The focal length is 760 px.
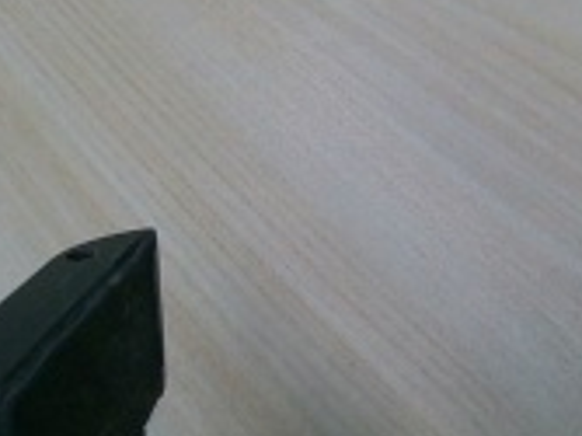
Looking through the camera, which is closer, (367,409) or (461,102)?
(367,409)

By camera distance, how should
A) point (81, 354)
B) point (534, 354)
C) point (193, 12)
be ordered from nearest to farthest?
point (81, 354) < point (534, 354) < point (193, 12)

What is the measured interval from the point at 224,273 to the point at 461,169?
49 mm

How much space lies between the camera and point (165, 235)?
0.15 meters

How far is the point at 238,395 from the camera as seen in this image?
12.9 centimetres

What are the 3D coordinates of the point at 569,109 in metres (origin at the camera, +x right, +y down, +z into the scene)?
(0.056, -0.022, 0.146)

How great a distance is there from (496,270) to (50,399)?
86mm

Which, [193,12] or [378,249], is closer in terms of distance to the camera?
[378,249]

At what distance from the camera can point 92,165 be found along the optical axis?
155mm

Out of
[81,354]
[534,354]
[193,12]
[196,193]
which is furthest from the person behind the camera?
[193,12]

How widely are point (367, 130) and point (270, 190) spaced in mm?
23

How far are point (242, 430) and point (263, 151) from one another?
54 millimetres

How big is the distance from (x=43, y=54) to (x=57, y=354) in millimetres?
116

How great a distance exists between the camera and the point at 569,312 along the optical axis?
127 millimetres

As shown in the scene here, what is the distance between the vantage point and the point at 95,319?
0.254ft

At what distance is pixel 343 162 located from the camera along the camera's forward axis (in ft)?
0.48

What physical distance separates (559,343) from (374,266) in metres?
0.04

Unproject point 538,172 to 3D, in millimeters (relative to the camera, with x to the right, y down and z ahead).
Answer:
(47, -9, 140)

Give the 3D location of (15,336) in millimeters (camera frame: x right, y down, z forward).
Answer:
(-24, 11, 71)

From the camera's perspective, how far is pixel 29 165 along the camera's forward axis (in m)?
0.16

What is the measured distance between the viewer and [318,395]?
0.416 ft

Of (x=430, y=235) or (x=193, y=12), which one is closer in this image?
(x=430, y=235)

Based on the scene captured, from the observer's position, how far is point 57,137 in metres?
0.16
